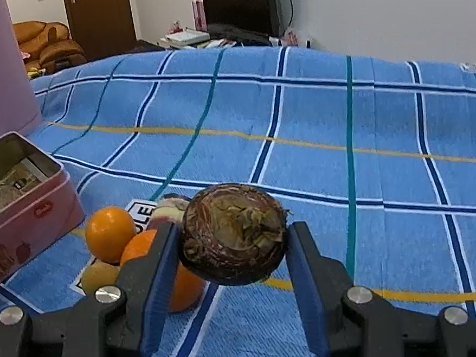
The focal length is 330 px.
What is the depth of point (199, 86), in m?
0.39
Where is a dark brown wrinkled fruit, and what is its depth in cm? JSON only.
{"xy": [233, 233], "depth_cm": 10.8}
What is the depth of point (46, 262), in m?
0.21
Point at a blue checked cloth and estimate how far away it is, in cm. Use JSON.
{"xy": [388, 152], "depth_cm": 28.4}
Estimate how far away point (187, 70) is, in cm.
40.2
